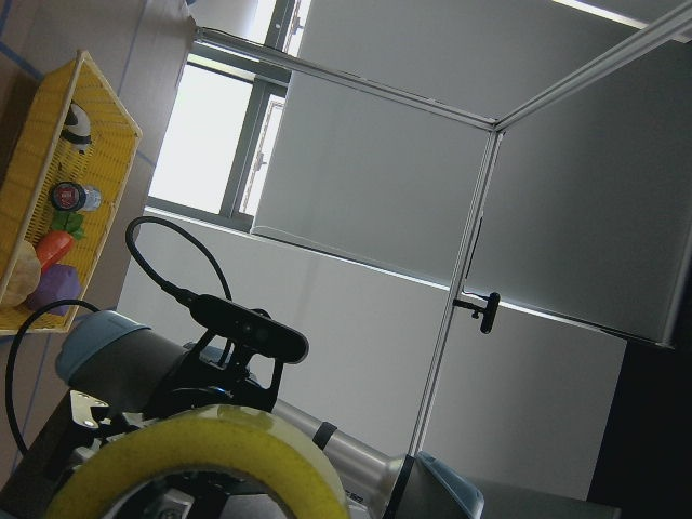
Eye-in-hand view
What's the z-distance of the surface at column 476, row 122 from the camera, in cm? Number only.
148
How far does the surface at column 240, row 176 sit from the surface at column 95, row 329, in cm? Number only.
242
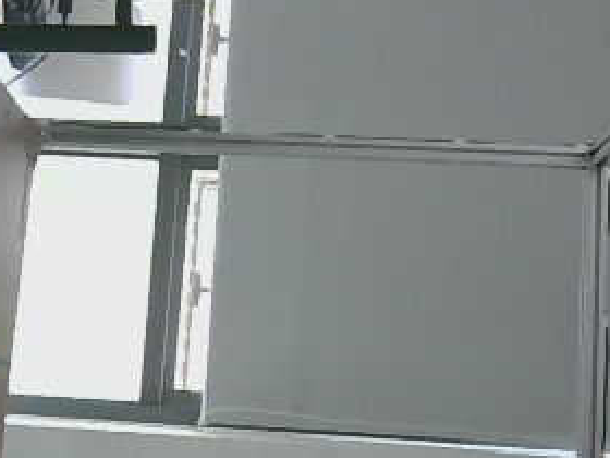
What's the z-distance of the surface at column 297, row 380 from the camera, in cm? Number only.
282
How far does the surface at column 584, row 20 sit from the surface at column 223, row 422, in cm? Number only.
155
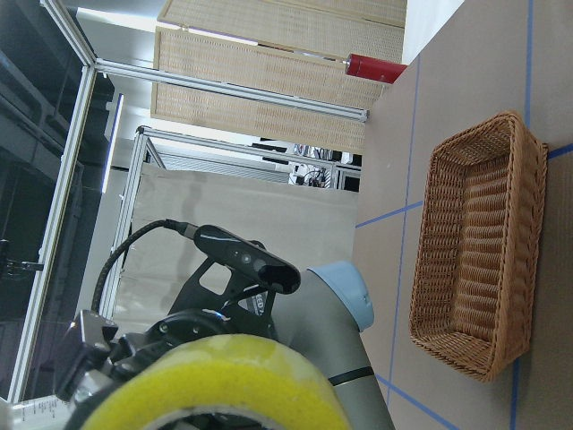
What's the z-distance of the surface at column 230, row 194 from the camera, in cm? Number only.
176
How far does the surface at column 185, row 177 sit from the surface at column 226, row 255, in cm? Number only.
150
